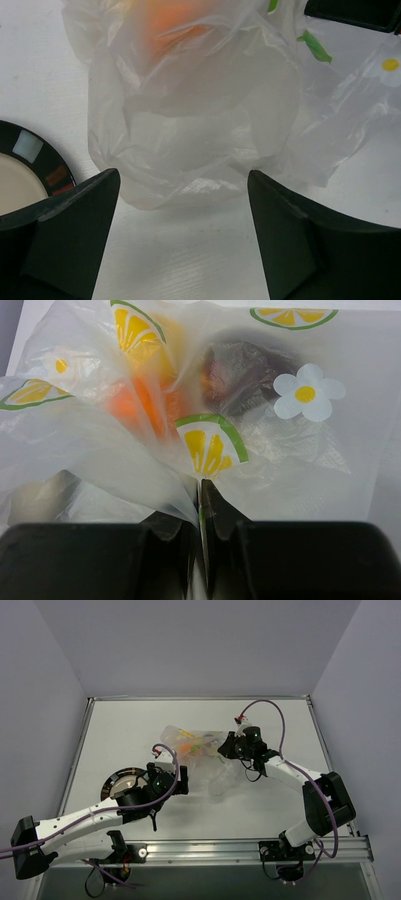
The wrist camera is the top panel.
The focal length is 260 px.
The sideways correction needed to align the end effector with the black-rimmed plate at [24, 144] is 17 centimeters to the left.
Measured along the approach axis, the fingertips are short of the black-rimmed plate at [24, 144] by 8 centimeters.
